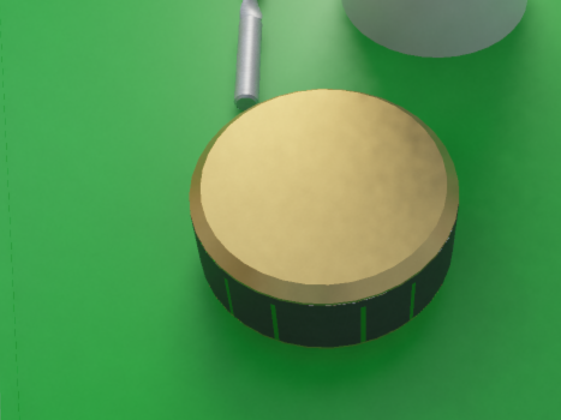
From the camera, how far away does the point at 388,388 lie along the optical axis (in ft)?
1.070

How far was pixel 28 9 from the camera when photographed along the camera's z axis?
0.437 metres

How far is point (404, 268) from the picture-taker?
31.2 cm

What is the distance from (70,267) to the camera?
0.360 m

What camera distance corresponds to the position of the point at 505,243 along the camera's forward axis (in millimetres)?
355

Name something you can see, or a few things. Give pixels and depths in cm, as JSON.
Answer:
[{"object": "can", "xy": [324, 217], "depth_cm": 32.3}]

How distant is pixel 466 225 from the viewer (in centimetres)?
36.1

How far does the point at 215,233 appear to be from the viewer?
12.67 inches
